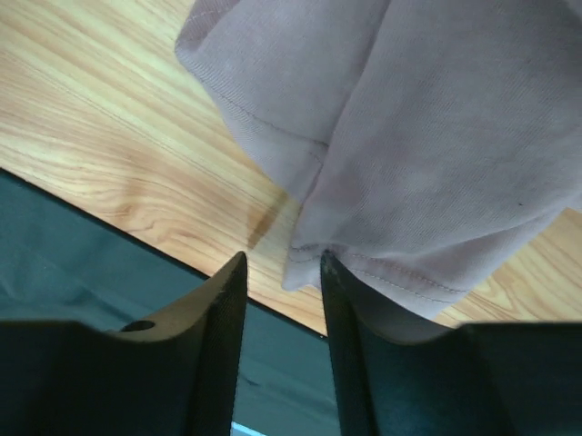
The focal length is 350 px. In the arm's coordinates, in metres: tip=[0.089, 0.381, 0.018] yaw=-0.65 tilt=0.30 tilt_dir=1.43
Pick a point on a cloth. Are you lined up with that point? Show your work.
Cloth: at (419, 124)
Spot straight below the gripper: (286, 256)
Error right in the picture ≈ 0.042 m
Error up in the picture ≈ 0.063 m
Picture right, in the arm's axes = (cos(yaw), sin(yaw)) = (cos(-0.65), sin(-0.65)) = (0.796, -0.605)
Picture up, in the arm's axes = (-sin(yaw), cos(yaw)) = (0.605, 0.796)
Move = error right × picture right + error up × picture up = 0.042 × (0.796, -0.605) + 0.063 × (0.605, 0.796) = (0.072, 0.025) m
Target = tip + move = (0.089, 0.381) + (0.072, 0.025) = (0.161, 0.406) m
Length of the move = √(0.072² + 0.025²) = 0.076 m
Lined up (within 0.02 m)? 0.076 ≥ 0.02, so no
